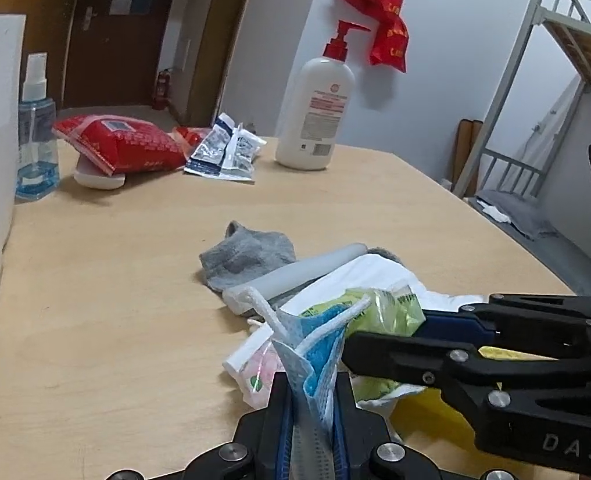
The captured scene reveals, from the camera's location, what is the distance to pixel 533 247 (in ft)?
4.364

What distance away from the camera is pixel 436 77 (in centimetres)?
189.7

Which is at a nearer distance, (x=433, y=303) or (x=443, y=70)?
(x=433, y=303)

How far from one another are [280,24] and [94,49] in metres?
2.598

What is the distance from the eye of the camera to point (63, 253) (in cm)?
21.0

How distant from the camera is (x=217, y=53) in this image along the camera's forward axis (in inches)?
101.79

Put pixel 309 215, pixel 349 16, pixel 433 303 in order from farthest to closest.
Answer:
1. pixel 349 16
2. pixel 309 215
3. pixel 433 303

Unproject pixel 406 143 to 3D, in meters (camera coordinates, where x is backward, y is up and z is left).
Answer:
(-2.109, 0.619, -0.681)

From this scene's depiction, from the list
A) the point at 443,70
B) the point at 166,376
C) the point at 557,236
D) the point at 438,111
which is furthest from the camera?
the point at 438,111

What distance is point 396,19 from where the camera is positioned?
1468 millimetres

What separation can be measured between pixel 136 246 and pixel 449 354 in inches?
8.32

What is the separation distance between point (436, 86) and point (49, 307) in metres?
2.267

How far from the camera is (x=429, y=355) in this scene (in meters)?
0.120

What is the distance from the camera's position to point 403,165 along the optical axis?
63.4cm

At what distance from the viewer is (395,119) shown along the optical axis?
6.423 feet

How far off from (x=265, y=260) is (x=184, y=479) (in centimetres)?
17.8

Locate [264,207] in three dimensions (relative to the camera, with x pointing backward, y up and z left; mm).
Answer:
(-334, 30, 29)

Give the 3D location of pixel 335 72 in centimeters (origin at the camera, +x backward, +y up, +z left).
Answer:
(-38.9, 19.9, -4.4)

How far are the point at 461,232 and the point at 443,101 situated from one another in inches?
77.74

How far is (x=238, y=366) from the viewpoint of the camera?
153 millimetres

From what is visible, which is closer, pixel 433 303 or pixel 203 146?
pixel 433 303

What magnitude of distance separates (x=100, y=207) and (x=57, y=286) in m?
0.102

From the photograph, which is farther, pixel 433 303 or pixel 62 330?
pixel 433 303
